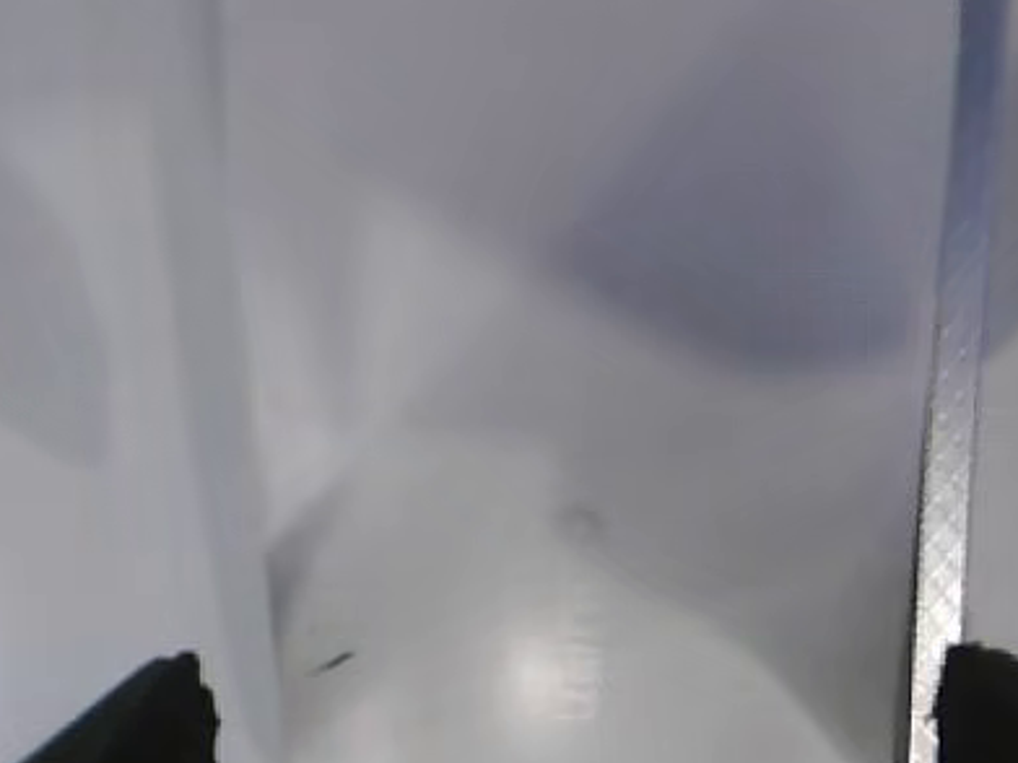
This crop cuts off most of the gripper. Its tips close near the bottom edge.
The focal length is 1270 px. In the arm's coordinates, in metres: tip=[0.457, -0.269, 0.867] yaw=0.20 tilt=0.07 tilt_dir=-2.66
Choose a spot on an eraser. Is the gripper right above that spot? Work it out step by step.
Eraser: pixel (575, 408)
Spot straight below the gripper: (575, 640)
Error right in the picture ≈ 0.000 m
Error up in the picture ≈ 0.025 m
Picture right, in the arm's axes = (cos(yaw), sin(yaw)) = (cos(0.20), sin(0.20)) = (0.980, 0.199)
Picture up, in the arm's axes = (-sin(yaw), cos(yaw)) = (-0.199, 0.980)
Move = error right * picture right + error up * picture up = 0.000 * (0.980, 0.199) + 0.025 * (-0.199, 0.980) = (-0.005, 0.025) m
Target = tip + move = (0.457, -0.269) + (-0.005, 0.025) = (0.452, -0.244) m
Length of the move = sqrt((-0.005)^2 + 0.025^2) = 0.025 m
Lined up (within 0.02 m)? 0.025 >= 0.02, so no
